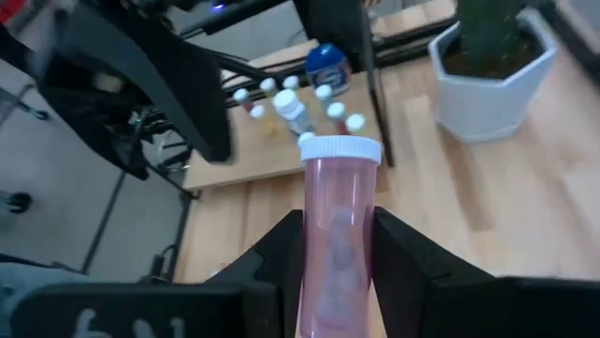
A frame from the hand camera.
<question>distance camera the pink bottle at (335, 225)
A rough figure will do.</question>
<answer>About 9 cm.</answer>
